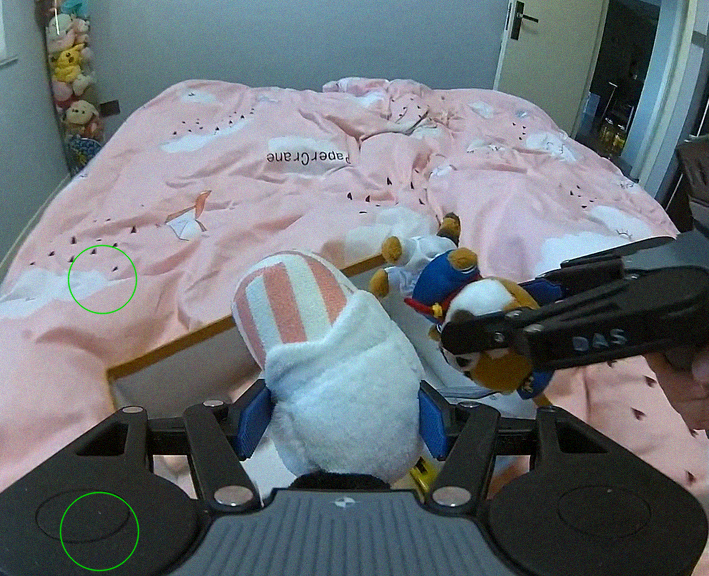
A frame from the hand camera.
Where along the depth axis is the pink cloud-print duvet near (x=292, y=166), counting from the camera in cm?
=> Roughly 68 centimetres.
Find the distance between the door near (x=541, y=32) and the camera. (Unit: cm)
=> Roughly 165 centimetres.
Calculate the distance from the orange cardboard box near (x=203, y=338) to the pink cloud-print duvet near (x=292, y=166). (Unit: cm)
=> Roughly 48 centimetres.
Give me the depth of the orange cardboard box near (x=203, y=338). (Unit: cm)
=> Roughly 29 centimetres.
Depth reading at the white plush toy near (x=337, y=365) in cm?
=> Roughly 13 centimetres.
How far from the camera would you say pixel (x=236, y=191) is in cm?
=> Roughly 61 centimetres.
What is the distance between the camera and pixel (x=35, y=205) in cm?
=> Roughly 133 centimetres.
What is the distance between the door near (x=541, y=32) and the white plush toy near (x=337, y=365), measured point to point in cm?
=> Roughly 248 centimetres.
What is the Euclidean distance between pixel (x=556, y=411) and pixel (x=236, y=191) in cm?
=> Roughly 61 centimetres.
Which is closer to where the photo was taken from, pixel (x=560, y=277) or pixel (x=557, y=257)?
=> Pixel (x=560, y=277).
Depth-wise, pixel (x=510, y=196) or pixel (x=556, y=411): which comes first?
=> Pixel (x=556, y=411).
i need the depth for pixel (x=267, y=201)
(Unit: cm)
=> Roughly 59 centimetres.
